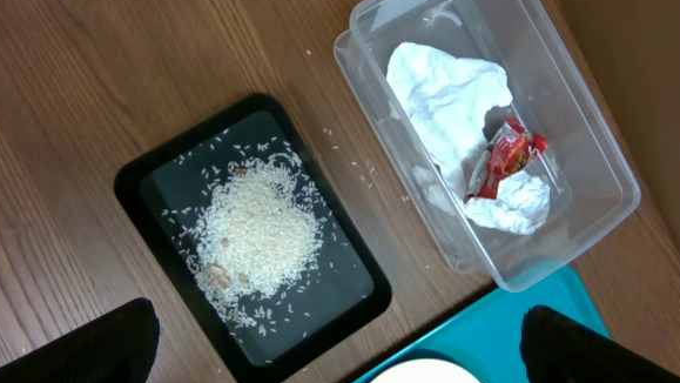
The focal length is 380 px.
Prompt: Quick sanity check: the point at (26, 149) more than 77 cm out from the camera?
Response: no

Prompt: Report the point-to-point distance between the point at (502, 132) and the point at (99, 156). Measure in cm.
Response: 45 cm

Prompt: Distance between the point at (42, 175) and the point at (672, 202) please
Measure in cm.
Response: 75 cm

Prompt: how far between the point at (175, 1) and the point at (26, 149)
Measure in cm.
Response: 22 cm

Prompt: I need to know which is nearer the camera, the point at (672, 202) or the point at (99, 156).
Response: the point at (99, 156)

